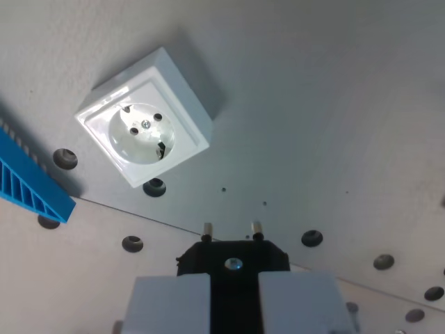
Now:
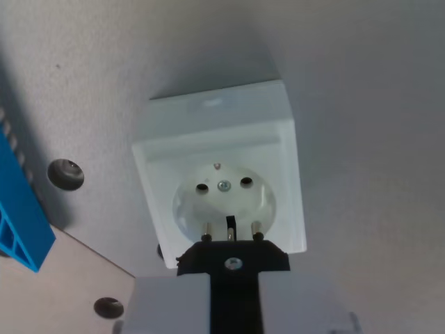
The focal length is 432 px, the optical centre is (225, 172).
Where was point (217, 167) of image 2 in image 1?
[128, 111]
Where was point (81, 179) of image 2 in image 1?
[75, 159]
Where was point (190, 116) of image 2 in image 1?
[107, 88]
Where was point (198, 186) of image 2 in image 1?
[133, 131]
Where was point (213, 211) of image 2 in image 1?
[147, 143]
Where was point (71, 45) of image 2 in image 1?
[33, 75]
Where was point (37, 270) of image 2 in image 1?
[65, 221]
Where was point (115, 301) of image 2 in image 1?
[136, 240]
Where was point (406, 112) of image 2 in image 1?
[252, 35]
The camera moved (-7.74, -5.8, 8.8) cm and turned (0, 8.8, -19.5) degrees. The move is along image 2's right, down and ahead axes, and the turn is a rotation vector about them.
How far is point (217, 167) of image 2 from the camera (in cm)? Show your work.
Match in image 1: (128, 111)
Lens distortion: small
Corrected for the turn = (128, 111) rotated by (0, -8.8, 19.5) degrees = (84, 67)
Shift in x = 84 - 217 = -133 px
Pixels from centre = 84 - 225 = -141 px
Depth = (focal length × move right - pixels from centre × move ahead) / shift = (432 × (-7.74) - (-141) × 8.8) / (-133) = (-3343.68 - (-1240.8)) / (-133) = -2102.88 / (-133) = 15.8 cm
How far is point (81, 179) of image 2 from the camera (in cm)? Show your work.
Match in image 1: (75, 159)
Lens distortion: small
Corrected for the turn = (75, 159) rotated by (0, -8.8, 19.5) degrees = (11, 94)
Shift in y = 94 - 179 = -85 px
Pixels from centre = 94 - 172 = -78 px
Depth = (focal length × move down - pixels from centre × move ahead) / shift = (432 × (-5.8) - (-78) × 8.8) / (-85) = (-2505.6 - (-686.4)) / (-85) = -1819.2 / (-85) = 21.4 cm
